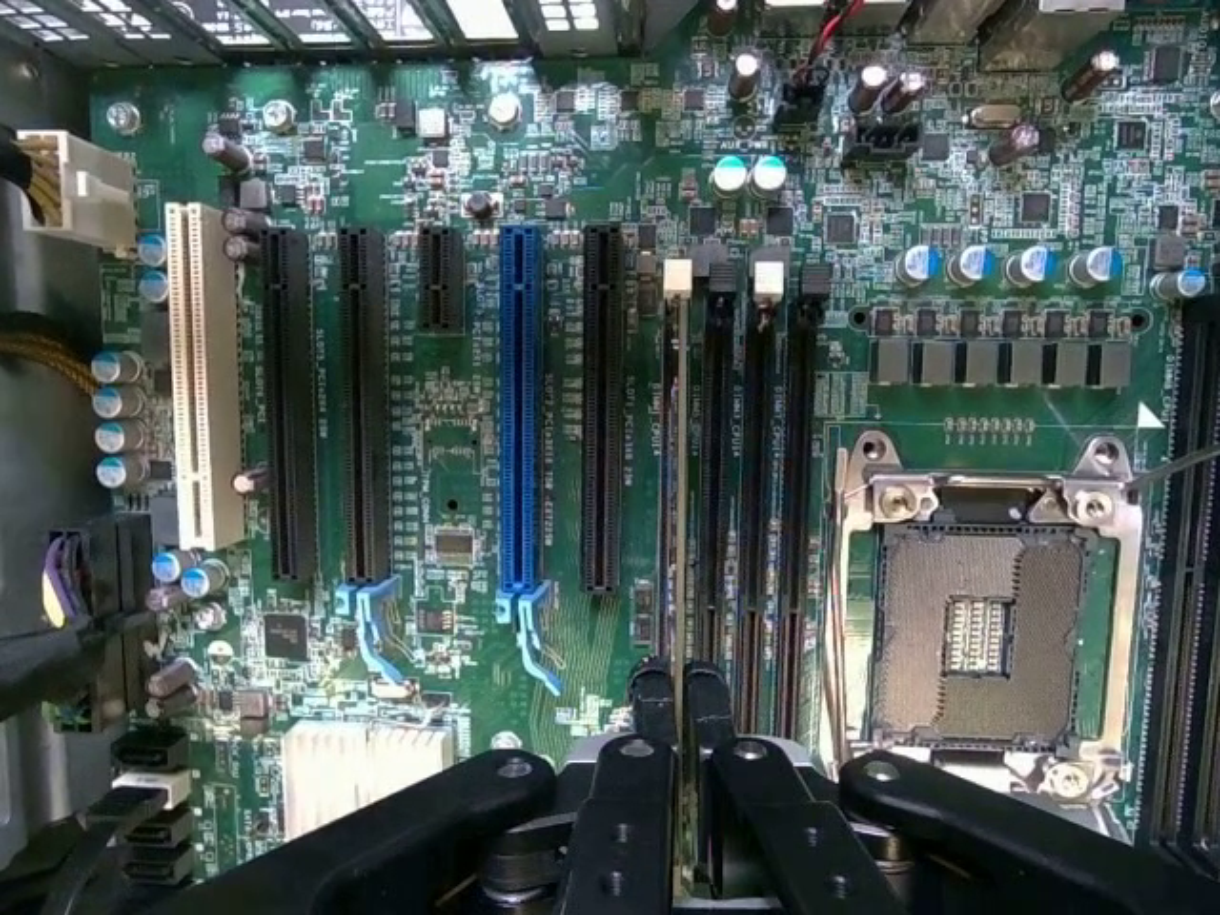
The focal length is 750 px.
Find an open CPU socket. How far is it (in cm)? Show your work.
Position in the image: (982, 610)
Edges: (828, 608), (1132, 625)
Span in the image = sqrt((1132 - 828)**2 + (625 - 608)**2) = 304 px
True span ~ 7.6 cm
Distance = focal length * true span / span in the image = 750 * 7.6 / 304 = 18.8 cm
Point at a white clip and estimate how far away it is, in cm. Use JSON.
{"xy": [677, 277], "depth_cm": 17.0}
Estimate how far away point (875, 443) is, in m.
0.187
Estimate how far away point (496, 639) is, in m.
0.200
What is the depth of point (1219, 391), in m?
0.177
